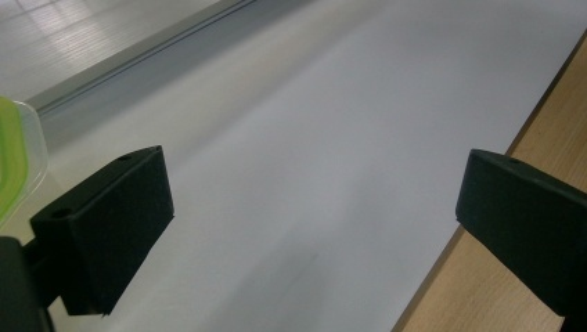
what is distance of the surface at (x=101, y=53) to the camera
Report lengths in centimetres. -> About 22.1 centimetres.
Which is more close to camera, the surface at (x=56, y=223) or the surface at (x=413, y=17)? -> The surface at (x=56, y=223), by the look of it.
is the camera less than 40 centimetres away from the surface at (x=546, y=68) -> Yes.
